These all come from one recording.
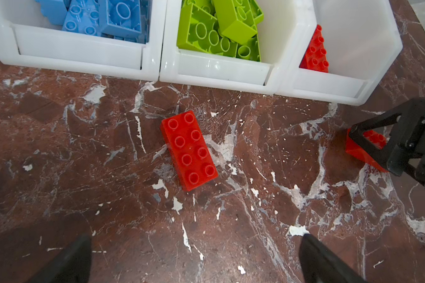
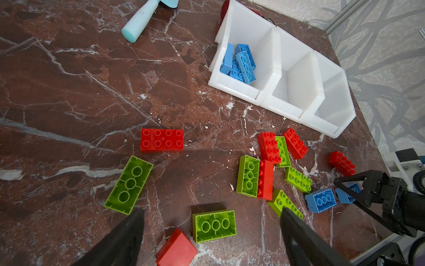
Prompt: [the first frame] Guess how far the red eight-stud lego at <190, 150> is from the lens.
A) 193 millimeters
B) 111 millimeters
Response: A)

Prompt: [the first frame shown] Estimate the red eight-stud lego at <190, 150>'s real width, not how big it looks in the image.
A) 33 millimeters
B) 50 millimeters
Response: A)

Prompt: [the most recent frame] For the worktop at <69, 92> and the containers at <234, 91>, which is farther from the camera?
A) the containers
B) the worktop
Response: A)

